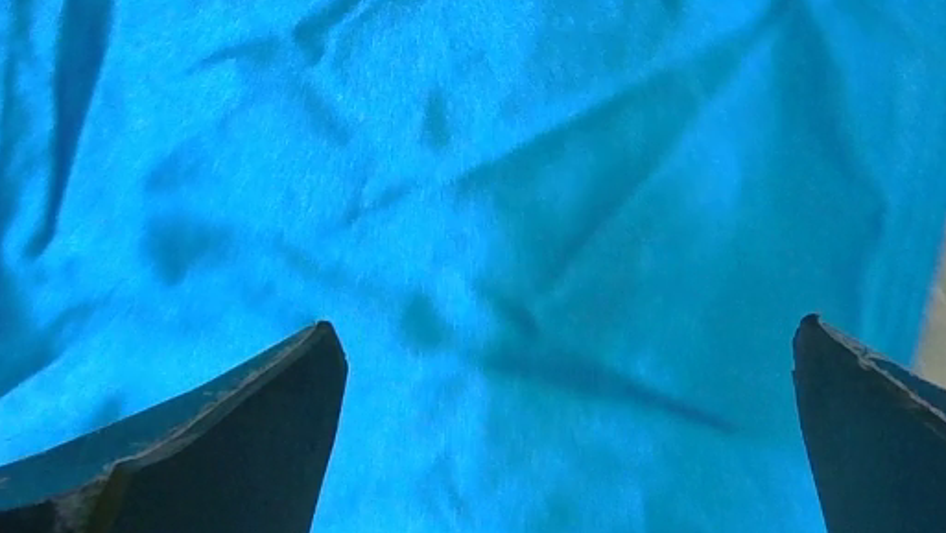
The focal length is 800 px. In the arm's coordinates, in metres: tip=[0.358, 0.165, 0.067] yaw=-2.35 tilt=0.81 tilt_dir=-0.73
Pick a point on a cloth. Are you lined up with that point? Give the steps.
Cloth: pixel (484, 82)
Going straight down, the gripper lands at: (579, 301)
Gap right in the picture ≈ -0.024 m
Gap up in the picture ≈ 0.055 m
Picture right, in the arm's axes = (cos(yaw), sin(yaw)) = (cos(-2.35), sin(-2.35)) = (-0.703, -0.711)
Picture up, in the arm's axes = (-sin(yaw), cos(yaw)) = (0.711, -0.703)
Move = gap right × picture right + gap up × picture up = -0.024 × (-0.703, -0.711) + 0.055 × (0.711, -0.703) = (0.056, -0.022) m
Goal = tip + move = (0.358, 0.165) + (0.056, -0.022) = (0.414, 0.143) m
Length of the move = √(0.056² + (-0.022)²) = 0.060 m
Lined up (within 0.02 m)? 0.060 ≥ 0.02, so no
